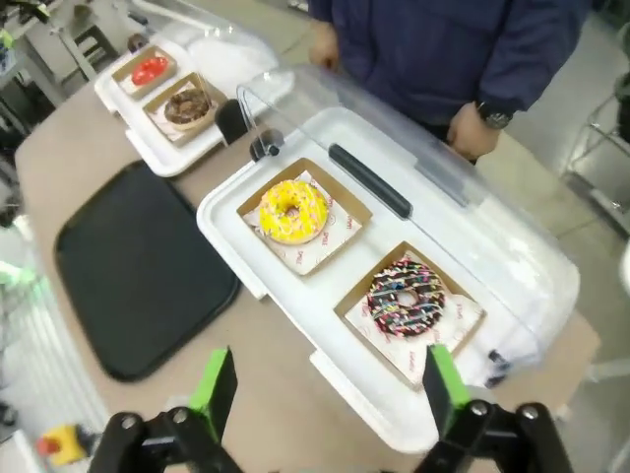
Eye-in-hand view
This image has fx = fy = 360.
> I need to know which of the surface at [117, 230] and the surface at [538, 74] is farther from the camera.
The surface at [117, 230]
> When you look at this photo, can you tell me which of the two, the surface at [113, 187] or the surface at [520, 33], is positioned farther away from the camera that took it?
The surface at [113, 187]
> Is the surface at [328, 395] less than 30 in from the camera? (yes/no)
Yes
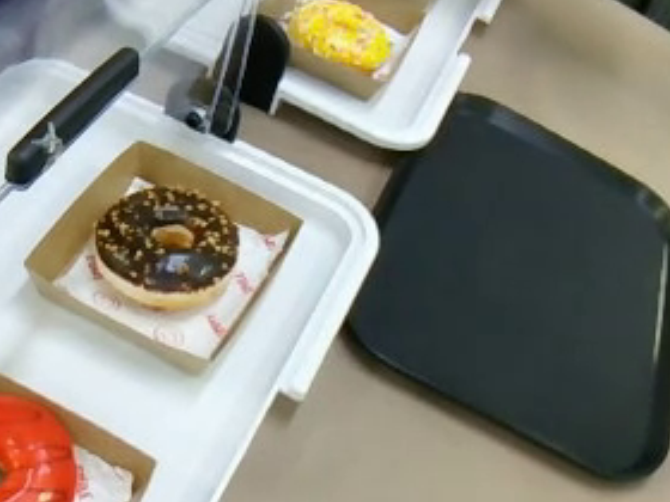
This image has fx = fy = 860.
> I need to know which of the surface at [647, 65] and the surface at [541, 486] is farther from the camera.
The surface at [647, 65]
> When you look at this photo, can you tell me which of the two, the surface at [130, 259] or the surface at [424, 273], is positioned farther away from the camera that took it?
The surface at [424, 273]
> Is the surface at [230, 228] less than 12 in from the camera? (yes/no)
No
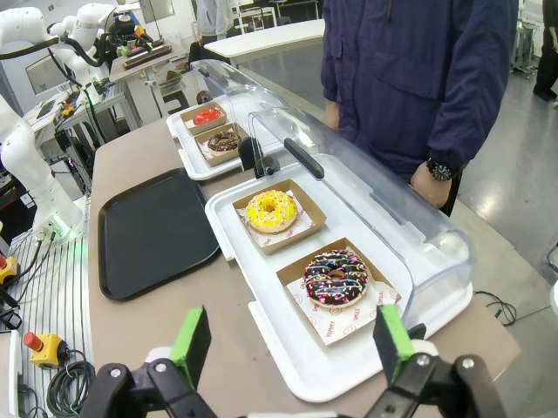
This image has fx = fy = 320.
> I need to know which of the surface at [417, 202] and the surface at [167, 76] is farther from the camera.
The surface at [167, 76]
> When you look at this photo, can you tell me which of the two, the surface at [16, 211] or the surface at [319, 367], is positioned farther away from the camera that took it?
The surface at [16, 211]
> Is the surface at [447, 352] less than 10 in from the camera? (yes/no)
No
